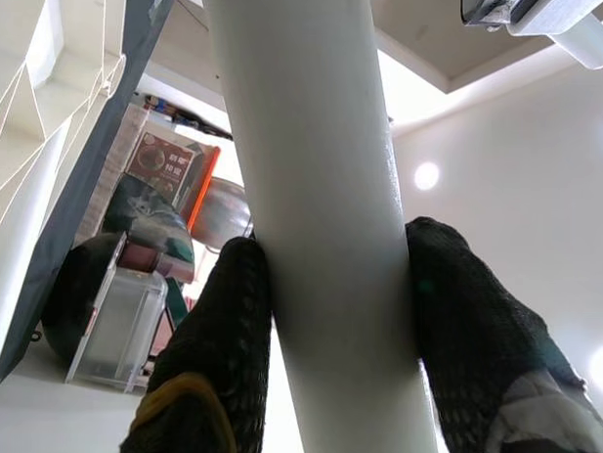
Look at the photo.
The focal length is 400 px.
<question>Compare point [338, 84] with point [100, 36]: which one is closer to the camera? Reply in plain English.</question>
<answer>Looking at point [338, 84] and point [100, 36], what sits nearer the lens is point [338, 84].</answer>
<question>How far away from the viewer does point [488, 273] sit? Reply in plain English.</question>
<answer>Point [488, 273] appears at a camera distance of 7.2 cm.</answer>
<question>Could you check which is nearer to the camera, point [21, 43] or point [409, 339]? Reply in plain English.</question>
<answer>Between point [409, 339] and point [21, 43], the nearer to the camera turns out to be point [409, 339].</answer>
